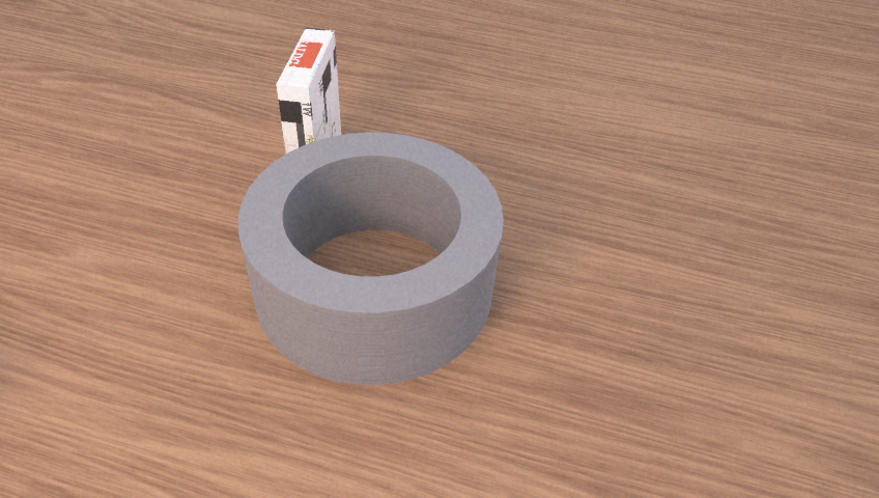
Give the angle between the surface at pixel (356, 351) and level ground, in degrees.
90 deg

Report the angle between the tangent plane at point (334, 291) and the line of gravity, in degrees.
90 deg

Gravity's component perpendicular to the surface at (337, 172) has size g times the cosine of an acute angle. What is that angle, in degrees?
90 deg

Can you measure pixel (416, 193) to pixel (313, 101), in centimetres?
6.6 centimetres

